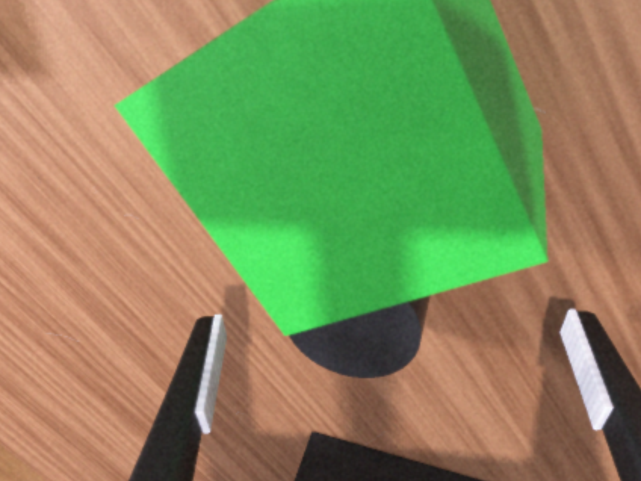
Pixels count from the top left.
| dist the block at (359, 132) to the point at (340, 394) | 12.3 cm |
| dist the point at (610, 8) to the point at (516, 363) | 9.2 cm |
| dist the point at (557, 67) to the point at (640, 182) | 3.1 cm |
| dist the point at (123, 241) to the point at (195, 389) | 7.2 cm |
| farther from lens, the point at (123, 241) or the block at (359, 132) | the point at (123, 241) |
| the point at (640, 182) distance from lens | 12.2 cm |
